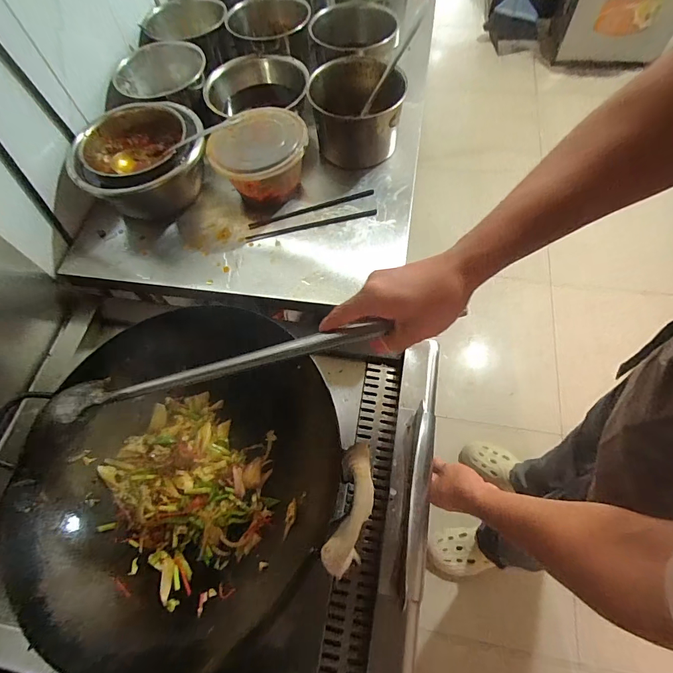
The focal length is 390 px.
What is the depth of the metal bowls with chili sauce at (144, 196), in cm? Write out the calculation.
Opposite edges: (65, 163), (204, 164)
Physical span ≈ 24.8 cm
Span in the image = √((204 − 65)² + (164 − 163)²) = 139 px
Depth = focal length × physical span / span in the image = 390 × 24.8 / 139 = 69.6 cm
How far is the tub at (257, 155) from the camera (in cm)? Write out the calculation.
Opposite edges: (205, 150), (306, 149)
Physical span ≈ 17.8 cm
Span in the image = √((306 − 205)² + (150 − 149)²) = 101 px
Depth = focal length × physical span / span in the image = 390 × 17.8 / 101 = 68.7 cm
